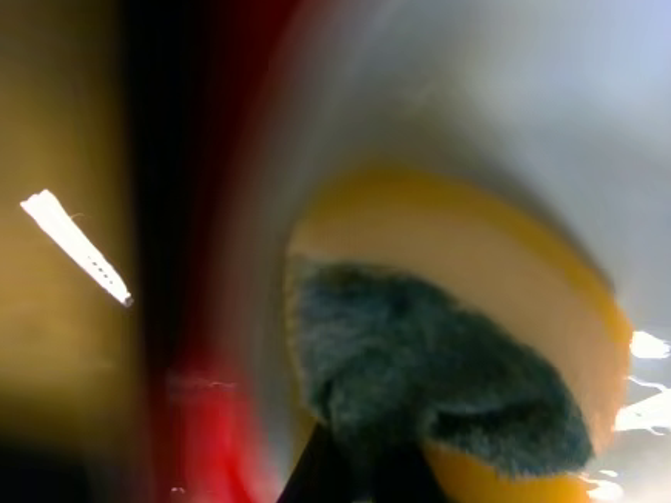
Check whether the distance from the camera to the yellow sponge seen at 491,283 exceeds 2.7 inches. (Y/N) Y
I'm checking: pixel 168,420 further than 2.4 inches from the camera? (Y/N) Y
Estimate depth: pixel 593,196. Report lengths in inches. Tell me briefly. Roughly 3.4 inches.
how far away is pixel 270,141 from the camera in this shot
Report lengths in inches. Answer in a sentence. Pixel 270,141 sits about 3.6 inches away.
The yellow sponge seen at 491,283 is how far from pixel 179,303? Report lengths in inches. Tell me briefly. About 2.5 inches.
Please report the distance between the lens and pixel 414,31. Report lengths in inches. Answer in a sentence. I'd say 3.1 inches.
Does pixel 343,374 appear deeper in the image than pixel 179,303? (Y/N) N
